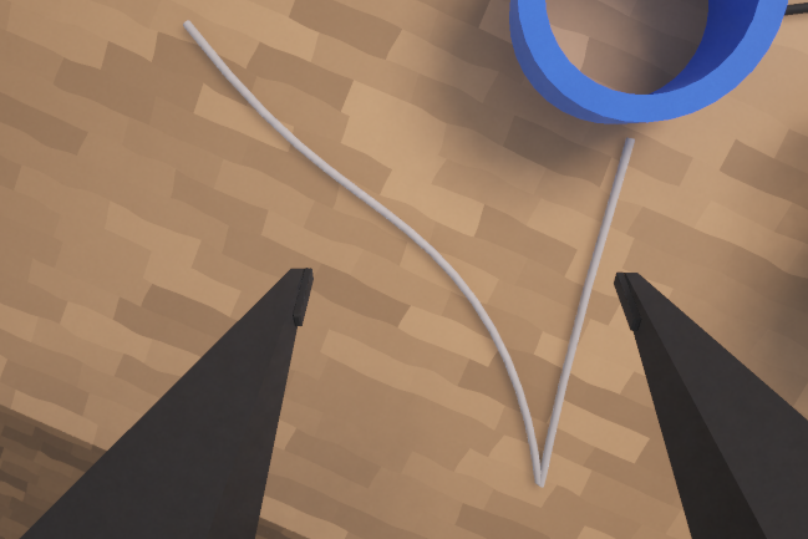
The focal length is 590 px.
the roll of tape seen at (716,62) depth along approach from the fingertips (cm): 9.3
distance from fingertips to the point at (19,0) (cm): 26.2
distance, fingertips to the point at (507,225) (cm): 11.9
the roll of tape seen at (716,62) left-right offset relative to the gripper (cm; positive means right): 9.8
